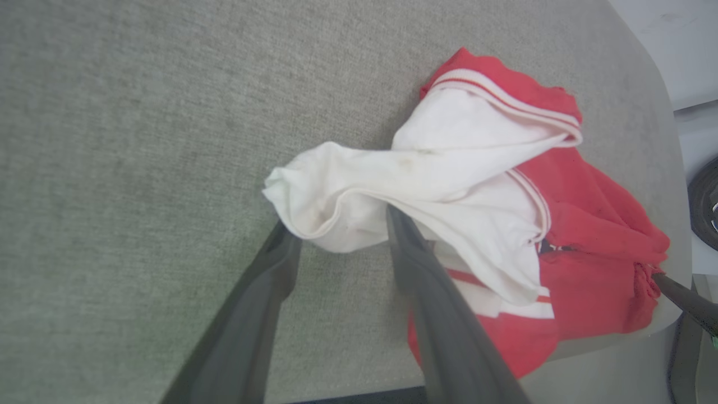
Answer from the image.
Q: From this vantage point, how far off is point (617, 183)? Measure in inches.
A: 10.0 inches
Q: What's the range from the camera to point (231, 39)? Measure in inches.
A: 4.5 inches
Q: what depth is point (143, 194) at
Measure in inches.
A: 3.8 inches
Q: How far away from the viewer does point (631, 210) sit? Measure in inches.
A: 9.6 inches
